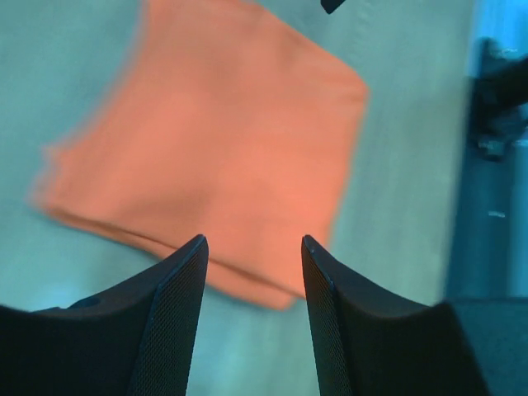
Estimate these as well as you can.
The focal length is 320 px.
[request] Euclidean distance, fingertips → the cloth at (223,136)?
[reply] approximately 15.5 centimetres
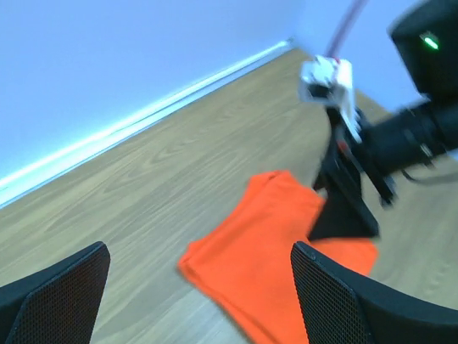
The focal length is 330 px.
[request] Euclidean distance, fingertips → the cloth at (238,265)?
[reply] approximately 34.2 centimetres
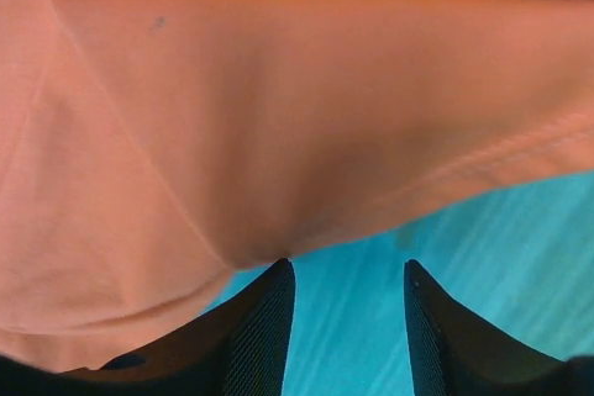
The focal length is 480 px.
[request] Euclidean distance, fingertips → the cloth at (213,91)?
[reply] approximately 6.3 centimetres
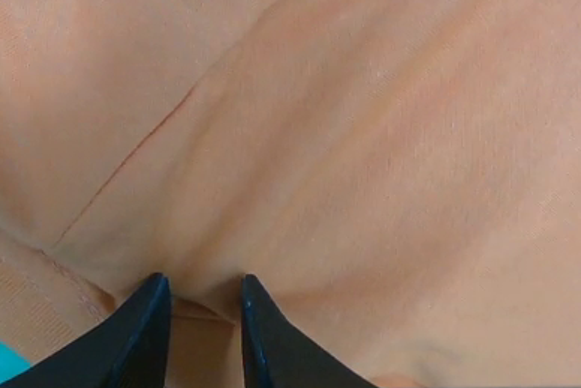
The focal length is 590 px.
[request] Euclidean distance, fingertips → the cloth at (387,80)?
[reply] approximately 6.6 centimetres
